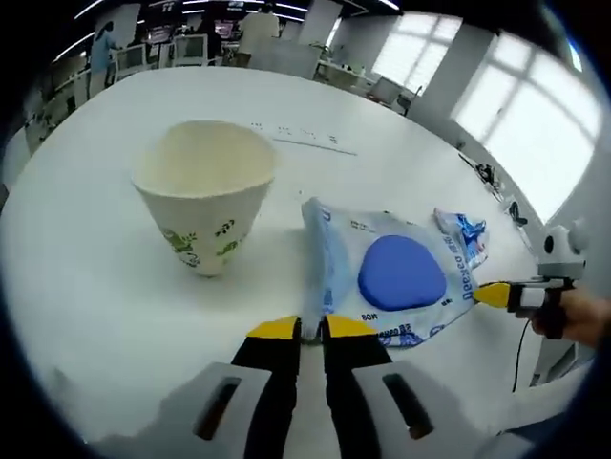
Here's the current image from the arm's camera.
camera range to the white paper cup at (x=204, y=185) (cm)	11.1
